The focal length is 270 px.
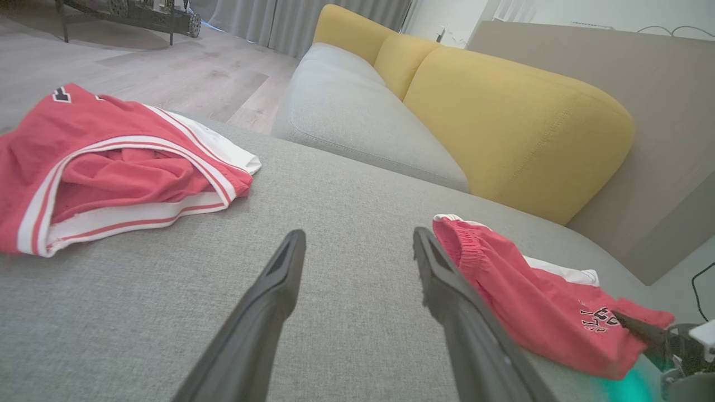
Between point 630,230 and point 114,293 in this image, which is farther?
point 630,230

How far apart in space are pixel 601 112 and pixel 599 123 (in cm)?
2.6

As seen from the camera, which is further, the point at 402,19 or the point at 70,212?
the point at 402,19

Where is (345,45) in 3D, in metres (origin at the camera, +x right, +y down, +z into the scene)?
(-0.074, -1.280, 2.358)

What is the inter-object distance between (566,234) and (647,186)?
277mm

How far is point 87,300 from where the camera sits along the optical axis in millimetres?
170

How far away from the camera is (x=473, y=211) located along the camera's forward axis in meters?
0.467

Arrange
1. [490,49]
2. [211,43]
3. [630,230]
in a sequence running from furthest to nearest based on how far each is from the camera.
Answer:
[211,43] > [490,49] > [630,230]

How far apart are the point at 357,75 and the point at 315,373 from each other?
4.491 feet

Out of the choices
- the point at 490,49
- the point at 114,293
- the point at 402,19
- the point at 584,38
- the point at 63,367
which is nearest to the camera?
the point at 63,367

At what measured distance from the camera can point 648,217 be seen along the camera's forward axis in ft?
2.036

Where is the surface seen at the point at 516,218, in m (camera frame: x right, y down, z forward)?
(0.317, 0.050, 0.527)

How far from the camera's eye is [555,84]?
2.205 feet

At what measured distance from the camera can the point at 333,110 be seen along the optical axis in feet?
2.408

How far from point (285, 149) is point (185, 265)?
0.248 metres

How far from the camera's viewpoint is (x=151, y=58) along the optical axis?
1.539 m

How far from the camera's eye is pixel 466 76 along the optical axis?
3.313 feet

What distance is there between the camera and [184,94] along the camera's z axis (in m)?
1.319

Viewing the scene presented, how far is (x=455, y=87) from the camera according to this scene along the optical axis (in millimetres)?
1053

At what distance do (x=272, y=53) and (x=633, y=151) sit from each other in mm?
2937

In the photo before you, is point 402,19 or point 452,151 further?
point 402,19

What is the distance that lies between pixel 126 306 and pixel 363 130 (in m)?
0.601

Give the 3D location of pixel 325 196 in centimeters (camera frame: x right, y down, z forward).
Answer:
(-3.6, 0.5, 34.6)
